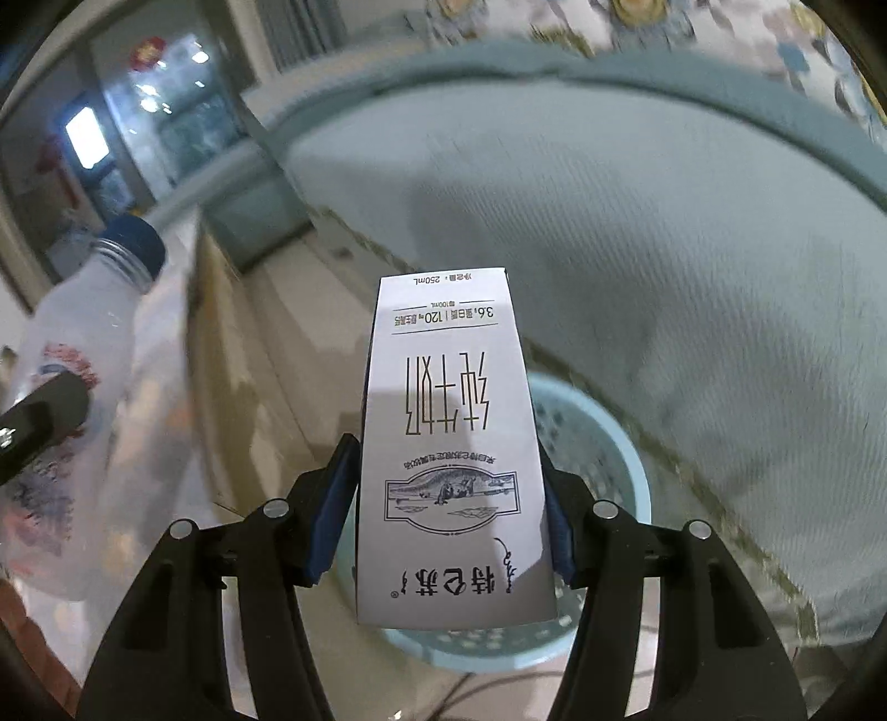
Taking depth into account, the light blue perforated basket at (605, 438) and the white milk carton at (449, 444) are 243 mm apart.
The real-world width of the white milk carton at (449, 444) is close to 53 mm.
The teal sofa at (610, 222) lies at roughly 208 mm from the camera.
